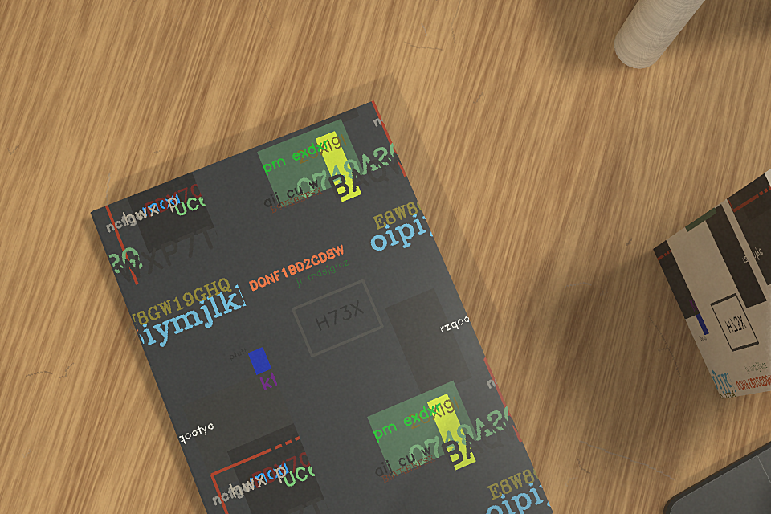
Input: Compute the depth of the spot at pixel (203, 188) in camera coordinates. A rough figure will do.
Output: 548 mm
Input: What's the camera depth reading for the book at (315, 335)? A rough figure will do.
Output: 538 mm
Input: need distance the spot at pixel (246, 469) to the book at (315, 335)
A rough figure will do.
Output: 69 mm
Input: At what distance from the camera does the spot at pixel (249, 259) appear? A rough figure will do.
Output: 543 mm
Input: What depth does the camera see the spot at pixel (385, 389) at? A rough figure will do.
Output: 535 mm
